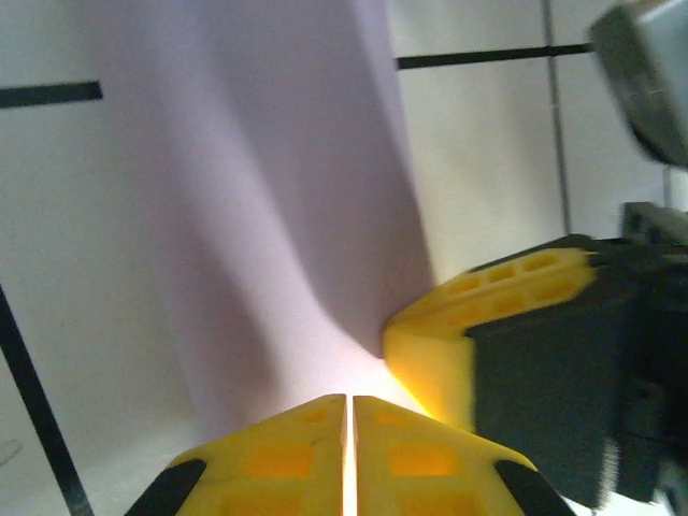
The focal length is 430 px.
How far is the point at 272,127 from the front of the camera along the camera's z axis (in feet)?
0.37

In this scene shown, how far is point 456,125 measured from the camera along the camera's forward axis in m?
0.15

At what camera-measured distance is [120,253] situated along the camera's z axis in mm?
97

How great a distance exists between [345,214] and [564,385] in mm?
73

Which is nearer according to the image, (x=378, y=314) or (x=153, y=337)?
(x=153, y=337)

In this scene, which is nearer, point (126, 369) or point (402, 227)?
point (126, 369)

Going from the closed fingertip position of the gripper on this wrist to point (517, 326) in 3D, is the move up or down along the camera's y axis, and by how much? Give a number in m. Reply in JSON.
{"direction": "up", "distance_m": 0.019}

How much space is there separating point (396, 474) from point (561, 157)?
0.17 m

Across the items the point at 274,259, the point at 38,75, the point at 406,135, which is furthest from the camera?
the point at 406,135

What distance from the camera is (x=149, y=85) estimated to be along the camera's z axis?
0.320ft

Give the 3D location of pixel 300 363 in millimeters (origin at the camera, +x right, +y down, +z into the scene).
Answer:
(-12, 30, 125)

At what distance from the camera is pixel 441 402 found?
4.60 inches

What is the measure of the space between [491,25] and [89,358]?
0.547 feet

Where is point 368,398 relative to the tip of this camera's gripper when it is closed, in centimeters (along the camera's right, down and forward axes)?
(0.4, -0.6, -0.6)

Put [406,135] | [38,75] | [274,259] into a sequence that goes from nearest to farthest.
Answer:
[38,75], [274,259], [406,135]

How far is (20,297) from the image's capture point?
0.09 m

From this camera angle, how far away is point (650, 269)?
9.5cm

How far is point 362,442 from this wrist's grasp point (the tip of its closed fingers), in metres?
0.02

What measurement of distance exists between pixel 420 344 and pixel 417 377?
0.01 metres

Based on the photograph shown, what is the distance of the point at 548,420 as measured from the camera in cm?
10.2

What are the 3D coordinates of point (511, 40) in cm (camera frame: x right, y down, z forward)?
(6.4, -8.4, 16.0)

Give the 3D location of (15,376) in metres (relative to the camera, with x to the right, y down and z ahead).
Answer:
(-0.069, 0.025, 0.089)

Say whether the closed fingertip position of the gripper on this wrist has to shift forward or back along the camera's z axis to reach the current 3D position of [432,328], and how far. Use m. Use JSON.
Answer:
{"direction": "forward", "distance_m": 0.025}

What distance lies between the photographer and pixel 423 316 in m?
0.13

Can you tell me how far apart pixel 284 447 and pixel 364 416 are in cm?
1.6

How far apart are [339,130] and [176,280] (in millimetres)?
62
